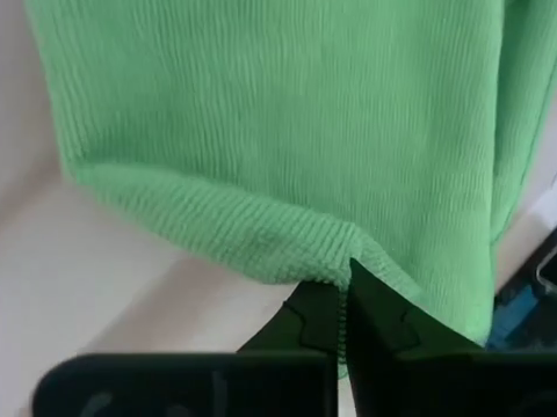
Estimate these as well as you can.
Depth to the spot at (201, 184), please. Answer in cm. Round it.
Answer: 10
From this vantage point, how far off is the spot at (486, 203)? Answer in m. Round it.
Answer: 0.16
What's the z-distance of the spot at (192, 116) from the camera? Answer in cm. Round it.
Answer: 10
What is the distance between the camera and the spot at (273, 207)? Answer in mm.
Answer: 103
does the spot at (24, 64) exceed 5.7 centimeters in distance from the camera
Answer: yes
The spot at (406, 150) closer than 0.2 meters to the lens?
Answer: yes
